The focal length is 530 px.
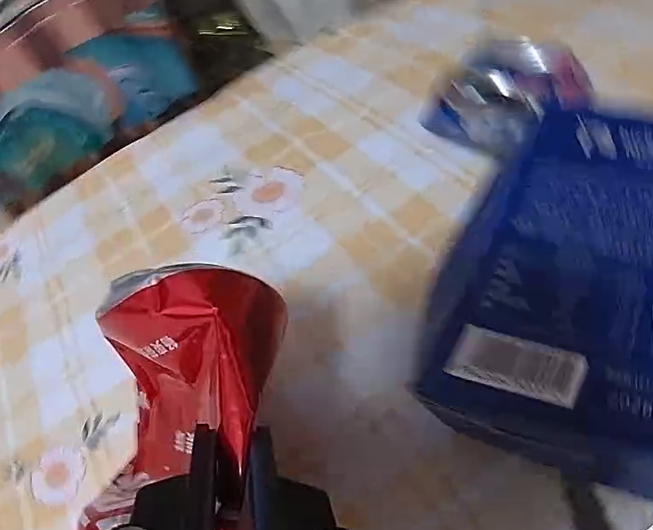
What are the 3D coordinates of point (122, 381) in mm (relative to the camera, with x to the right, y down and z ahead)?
(-91, 52, 220)

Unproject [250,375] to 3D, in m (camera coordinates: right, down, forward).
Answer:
(-0.017, 0.025, 0.117)

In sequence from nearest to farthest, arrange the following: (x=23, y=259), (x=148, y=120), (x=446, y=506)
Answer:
(x=446, y=506)
(x=23, y=259)
(x=148, y=120)

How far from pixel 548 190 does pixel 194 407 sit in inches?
5.58

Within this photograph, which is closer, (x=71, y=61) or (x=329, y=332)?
(x=329, y=332)

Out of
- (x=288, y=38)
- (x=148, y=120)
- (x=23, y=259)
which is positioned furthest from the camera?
(x=288, y=38)

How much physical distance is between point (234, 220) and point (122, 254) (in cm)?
6.7

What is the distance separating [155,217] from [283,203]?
0.079m

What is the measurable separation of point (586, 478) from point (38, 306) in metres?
0.283

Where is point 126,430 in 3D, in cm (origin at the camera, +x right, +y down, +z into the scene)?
(-8.3, 7.0, 20.3)

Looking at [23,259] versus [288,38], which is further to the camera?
[288,38]

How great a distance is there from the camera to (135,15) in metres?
0.325

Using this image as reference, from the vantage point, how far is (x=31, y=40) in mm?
298

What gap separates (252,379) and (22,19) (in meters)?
0.319

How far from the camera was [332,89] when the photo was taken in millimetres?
338

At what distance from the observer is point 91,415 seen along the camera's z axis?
8.35 inches

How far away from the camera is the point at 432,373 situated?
5.72 inches

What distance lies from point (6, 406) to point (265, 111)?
24.1 centimetres

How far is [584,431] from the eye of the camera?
118 mm

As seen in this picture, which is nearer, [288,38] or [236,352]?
[236,352]

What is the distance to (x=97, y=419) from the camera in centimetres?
21.0

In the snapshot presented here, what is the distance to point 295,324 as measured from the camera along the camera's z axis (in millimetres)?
220

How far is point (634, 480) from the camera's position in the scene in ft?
0.410
